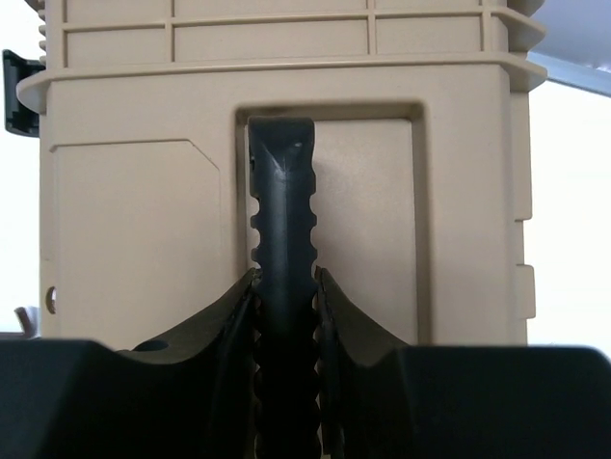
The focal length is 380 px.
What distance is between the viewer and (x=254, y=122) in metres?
0.116

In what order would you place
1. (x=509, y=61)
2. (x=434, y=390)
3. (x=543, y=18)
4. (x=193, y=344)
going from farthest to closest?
(x=543, y=18)
(x=509, y=61)
(x=193, y=344)
(x=434, y=390)

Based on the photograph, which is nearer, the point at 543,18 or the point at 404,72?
the point at 404,72

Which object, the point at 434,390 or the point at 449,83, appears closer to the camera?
the point at 434,390

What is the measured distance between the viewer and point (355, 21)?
16.0cm

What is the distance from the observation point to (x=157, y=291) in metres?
0.157

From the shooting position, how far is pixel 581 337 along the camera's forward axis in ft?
1.171

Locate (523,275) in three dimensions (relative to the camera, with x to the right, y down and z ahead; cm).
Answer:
(10.2, 2.2, 17.6)

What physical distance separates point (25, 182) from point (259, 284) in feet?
1.325

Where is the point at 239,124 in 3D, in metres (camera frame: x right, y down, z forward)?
(-0.027, -0.044, 0.158)

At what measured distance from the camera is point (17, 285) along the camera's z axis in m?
0.390

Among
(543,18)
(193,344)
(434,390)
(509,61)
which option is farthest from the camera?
(543,18)

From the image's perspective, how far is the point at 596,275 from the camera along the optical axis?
1.173 feet

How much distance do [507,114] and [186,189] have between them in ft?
0.443

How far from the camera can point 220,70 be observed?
0.511 ft

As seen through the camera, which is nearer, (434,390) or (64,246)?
(434,390)

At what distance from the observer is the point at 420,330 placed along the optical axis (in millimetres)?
161

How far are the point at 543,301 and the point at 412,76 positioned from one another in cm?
30.6

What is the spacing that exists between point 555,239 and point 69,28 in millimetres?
407

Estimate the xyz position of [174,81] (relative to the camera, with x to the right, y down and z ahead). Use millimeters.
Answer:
(-54, -61, 156)

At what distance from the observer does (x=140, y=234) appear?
15.7cm

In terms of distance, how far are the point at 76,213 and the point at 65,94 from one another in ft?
0.162

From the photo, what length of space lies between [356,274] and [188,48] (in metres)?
0.120
